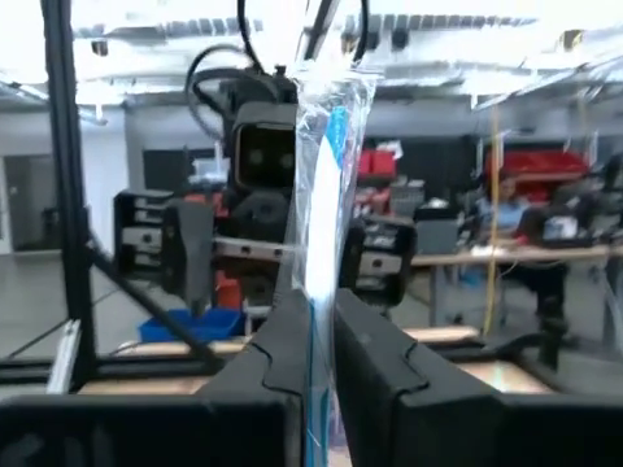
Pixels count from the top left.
Depth check: which is nearer the camera, the wrapped toothbrush at pixel x=314, y=280 or the surface at x=226, y=222?
the wrapped toothbrush at pixel x=314, y=280
Quick one: depth of the surface at x=130, y=219?
0.8 ft
The wrapped toothbrush at pixel x=314, y=280 from the surface at x=575, y=21, distance?
18.4 ft
